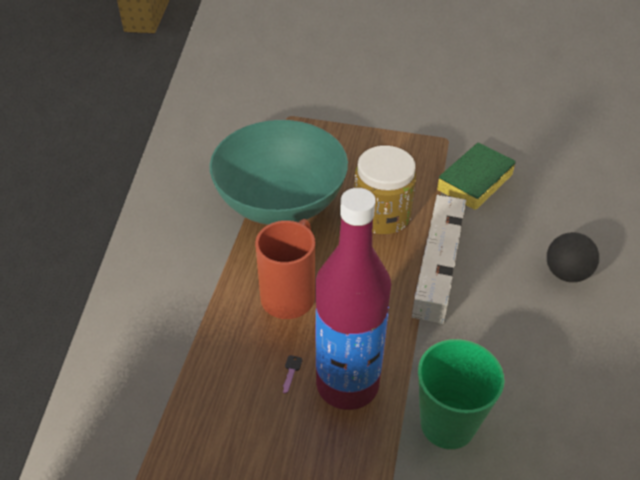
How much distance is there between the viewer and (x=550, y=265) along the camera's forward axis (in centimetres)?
95.5

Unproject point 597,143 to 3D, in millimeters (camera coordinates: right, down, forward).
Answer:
(447, -155, 1173)

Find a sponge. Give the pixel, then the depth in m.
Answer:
(476, 175), 1.076 m

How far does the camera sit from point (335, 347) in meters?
0.757

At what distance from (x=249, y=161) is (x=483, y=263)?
0.377 meters

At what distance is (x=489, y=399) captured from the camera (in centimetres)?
78.0

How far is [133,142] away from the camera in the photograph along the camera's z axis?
2120 millimetres

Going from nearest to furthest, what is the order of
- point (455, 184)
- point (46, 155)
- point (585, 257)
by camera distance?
point (585, 257), point (455, 184), point (46, 155)

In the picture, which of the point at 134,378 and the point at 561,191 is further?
the point at 561,191

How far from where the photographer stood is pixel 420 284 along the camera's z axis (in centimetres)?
92.0

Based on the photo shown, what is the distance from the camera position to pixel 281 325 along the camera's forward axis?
924 mm

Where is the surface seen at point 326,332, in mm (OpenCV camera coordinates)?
(7, 95, 749)

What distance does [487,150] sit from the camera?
1115 mm

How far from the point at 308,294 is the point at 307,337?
0.176 feet

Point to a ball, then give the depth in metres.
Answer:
(572, 257), 0.929 metres

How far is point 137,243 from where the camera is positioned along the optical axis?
102.1 cm

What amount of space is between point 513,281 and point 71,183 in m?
1.407

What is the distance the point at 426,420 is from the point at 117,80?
186.1 centimetres

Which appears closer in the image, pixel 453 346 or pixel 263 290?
pixel 453 346
